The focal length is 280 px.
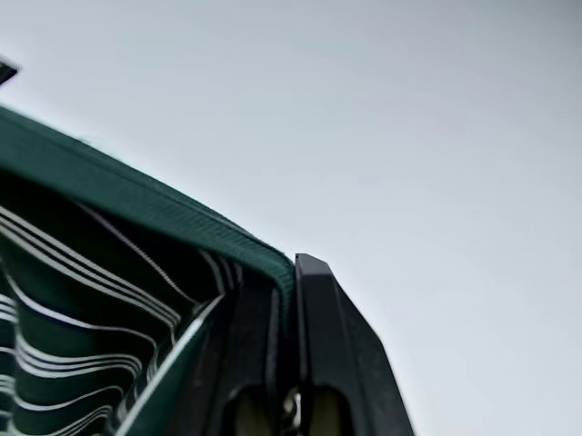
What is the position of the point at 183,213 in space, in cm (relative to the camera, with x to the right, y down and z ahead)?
(-2.9, -0.6, 7.3)

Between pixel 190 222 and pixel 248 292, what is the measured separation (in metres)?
0.02

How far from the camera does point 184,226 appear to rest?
0.07 metres

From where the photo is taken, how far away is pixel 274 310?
0.07 metres

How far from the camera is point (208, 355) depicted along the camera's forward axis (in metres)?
0.06

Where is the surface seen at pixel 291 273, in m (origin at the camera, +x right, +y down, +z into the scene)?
(0.000, 0.010, 0.074)

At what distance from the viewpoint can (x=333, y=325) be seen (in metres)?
0.06

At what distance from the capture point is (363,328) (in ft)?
0.21

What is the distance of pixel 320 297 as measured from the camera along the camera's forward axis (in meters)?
0.07

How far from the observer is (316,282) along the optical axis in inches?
2.84

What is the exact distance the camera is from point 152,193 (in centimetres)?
7.2

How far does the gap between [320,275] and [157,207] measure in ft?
0.15

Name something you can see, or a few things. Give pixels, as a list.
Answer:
- T-shirt [91, 273]
